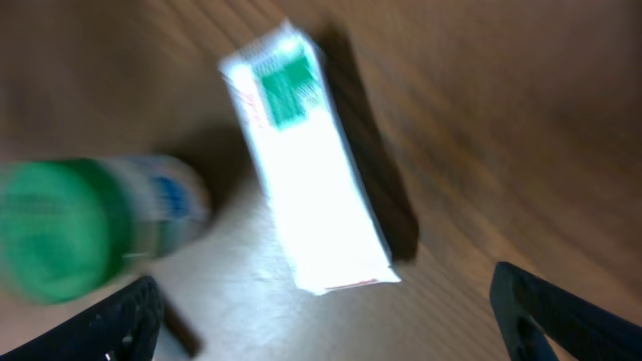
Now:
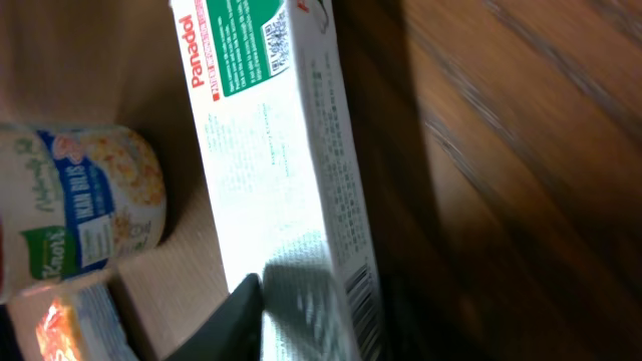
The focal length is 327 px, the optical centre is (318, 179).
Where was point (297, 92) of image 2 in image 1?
[332, 133]
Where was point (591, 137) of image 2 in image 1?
[446, 146]
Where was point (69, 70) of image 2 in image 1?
[101, 117]
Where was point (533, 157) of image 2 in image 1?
[427, 156]
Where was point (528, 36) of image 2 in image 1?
[420, 107]
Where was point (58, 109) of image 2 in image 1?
[82, 148]
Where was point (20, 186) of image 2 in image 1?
[152, 194]
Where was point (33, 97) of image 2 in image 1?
[46, 139]
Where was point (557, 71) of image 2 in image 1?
[432, 121]
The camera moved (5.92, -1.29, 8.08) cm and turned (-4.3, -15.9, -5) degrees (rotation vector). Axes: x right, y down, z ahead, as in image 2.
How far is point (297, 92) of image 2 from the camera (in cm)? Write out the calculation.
In image 1: (332, 133)
Lens distortion: small
Without the rotation = (332, 133) rotated by (4.3, 15.9, 5) degrees = (433, 110)
Disparity in x = 433 − 297 = 136 px
Pixels from centre = 433 − 318 = 115 px
Depth = (focal length × move right − pixels from centre × move ahead) ÷ disparity = (327 × 5.92 − 115 × 8.08) ÷ 136 = (1935.84 − 929.2) ÷ 136 = 1006.64 ÷ 136 = 7.4 cm
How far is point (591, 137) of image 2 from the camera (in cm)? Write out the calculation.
In image 1: (446, 146)
Lens distortion: small
Without the rotation = (446, 146) rotated by (4.3, 15.9, 5) degrees = (573, 131)
Disparity in x = 573 − 591 = -18 px
Pixels from centre = 573 − 318 = 255 px
Depth = (focal length × move right − pixels from centre × move ahead) ÷ disparity = (327 × 5.92 − 255 × 8.08) ÷ (-18) = (1935.84 − 2060.4) ÷ (-18) = -124.56 ÷ (-18) = 6.9 cm
